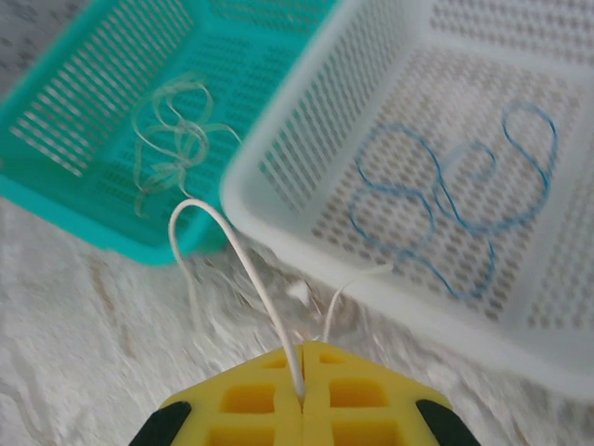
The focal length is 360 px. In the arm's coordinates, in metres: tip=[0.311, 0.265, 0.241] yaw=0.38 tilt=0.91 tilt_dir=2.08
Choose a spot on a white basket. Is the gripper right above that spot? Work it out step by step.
White basket: at (279, 200)
Going straight down, the gripper lands at: (351, 388)
Error right in the picture ≈ -0.044 m
Error up in the picture ≈ 0.141 m
Picture right, in the arm's axes = (cos(yaw), sin(yaw)) = (cos(0.38), sin(0.38)) = (0.929, 0.371)
Picture up, in the arm's axes = (-sin(yaw), cos(yaw)) = (-0.371, 0.929)
Move = error right × picture right + error up × picture up = -0.044 × (0.929, 0.371) + 0.141 × (-0.371, 0.929) = (-0.093, 0.115) m
Target = tip + move = (0.311, 0.265) + (-0.093, 0.115) = (0.218, 0.380) m
Distance to move = √((-0.093)² + 0.115²) = 0.148 m
Lined up (within 0.02 m)? 0.148 ≥ 0.02, so no
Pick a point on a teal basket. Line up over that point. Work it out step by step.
Teal basket: at (83, 177)
Going straight down, the gripper lands at: (351, 388)
Error right in the picture ≈ -0.282 m
Error up in the picture ≈ 0.225 m
Picture right, in the arm's axes = (cos(yaw), sin(yaw)) = (cos(0.38), sin(0.38)) = (0.929, 0.371)
Picture up, in the arm's axes = (-sin(yaw), cos(yaw)) = (-0.371, 0.929)
Move = error right × picture right + error up × picture up = -0.282 × (0.929, 0.371) + 0.225 × (-0.371, 0.929) = (-0.345, 0.104) m
Target = tip + move = (0.311, 0.265) + (-0.345, 0.104) = (-0.034, 0.369) m
Distance to move = √((-0.345)² + 0.104²) = 0.360 m
Already lined up (within 0.02 m)? 0.360 ≥ 0.02, so no
